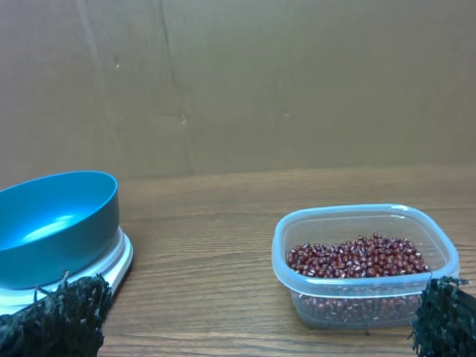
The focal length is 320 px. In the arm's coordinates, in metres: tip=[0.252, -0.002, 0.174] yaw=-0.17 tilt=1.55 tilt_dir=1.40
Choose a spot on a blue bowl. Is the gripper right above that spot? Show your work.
Blue bowl: at (10, 256)
Going straight down, the gripper lands: below the picture
Offset right in the picture ≈ -0.236 m
Offset up in the picture ≈ 0.152 m
Picture right, in the arm's axes = (cos(yaw), sin(yaw)) = (cos(-0.17), sin(-0.17)) = (0.986, -0.169)
Picture up, in the arm's axes = (-sin(yaw), cos(yaw)) = (0.169, 0.986)
Move = offset right × picture right + offset up × picture up = -0.236 × (0.986, -0.169) + 0.152 × (0.169, 0.986) = (-0.207, 0.190) m
Goal = tip + move = (0.252, -0.002) + (-0.207, 0.190) = (0.045, 0.188) m
Length of the move = √((-0.207)² + 0.190²) = 0.281 m
Lined up (within 0.02 m)? 0.281 ≥ 0.02, so no
